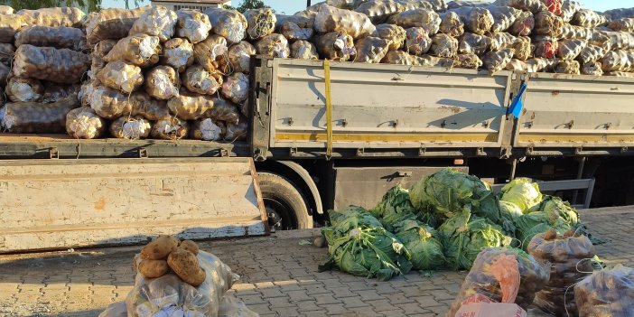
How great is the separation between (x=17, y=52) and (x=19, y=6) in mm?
12108

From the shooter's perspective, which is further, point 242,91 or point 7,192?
point 242,91

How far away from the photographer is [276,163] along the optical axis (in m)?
6.90

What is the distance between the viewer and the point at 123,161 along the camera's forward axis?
613 centimetres

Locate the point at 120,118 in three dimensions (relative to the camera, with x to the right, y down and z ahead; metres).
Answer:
(-2.07, -0.42, 6.38)

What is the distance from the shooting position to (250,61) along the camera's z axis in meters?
6.66

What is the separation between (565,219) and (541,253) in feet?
9.37

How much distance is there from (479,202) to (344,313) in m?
2.10

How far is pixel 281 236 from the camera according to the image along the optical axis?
21.5ft

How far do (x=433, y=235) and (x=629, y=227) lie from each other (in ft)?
11.2

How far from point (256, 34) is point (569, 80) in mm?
4352

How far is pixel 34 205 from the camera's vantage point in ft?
18.7

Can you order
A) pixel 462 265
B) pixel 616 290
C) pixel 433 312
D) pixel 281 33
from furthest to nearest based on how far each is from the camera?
pixel 281 33 → pixel 462 265 → pixel 433 312 → pixel 616 290

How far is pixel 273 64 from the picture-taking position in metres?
6.52

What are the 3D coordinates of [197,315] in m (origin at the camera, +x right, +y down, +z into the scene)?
(-0.66, 0.86, 3.33)

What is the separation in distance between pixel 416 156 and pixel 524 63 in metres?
2.23

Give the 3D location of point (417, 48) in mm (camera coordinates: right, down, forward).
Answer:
(1262, -1381, 7582)

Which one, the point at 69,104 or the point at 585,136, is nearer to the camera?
the point at 69,104

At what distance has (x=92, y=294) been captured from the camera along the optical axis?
489cm

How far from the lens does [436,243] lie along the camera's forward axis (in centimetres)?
587

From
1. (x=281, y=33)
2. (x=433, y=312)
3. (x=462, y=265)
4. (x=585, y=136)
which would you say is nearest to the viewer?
(x=433, y=312)

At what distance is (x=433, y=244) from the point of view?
19.1ft

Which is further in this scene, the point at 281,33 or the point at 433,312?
the point at 281,33
